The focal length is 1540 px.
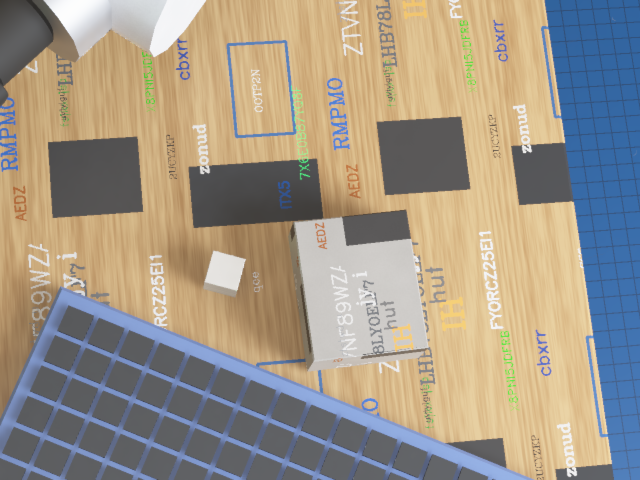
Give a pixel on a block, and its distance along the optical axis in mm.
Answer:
[224, 273], 903 mm

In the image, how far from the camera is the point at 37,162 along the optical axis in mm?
928

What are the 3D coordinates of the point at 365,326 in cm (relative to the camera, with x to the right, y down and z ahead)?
(2.6, 5.0, 88.9)

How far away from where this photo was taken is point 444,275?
939mm

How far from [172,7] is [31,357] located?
216 mm

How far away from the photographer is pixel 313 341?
883 mm

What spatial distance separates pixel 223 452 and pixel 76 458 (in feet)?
0.273

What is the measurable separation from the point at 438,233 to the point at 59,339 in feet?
0.781

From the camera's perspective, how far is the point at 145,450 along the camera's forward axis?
34.59 inches

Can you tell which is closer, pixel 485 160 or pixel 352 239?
pixel 352 239

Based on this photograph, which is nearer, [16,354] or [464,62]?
[16,354]

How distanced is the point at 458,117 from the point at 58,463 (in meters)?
0.325

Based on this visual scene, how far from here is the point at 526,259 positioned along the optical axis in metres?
0.947

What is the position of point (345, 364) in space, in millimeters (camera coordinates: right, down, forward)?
(15, 73, 908)

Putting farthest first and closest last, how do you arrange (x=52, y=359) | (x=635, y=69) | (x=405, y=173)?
(x=635, y=69), (x=405, y=173), (x=52, y=359)

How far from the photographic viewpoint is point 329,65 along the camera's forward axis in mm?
964

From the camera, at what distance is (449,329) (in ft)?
3.053

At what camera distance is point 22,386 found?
880 mm
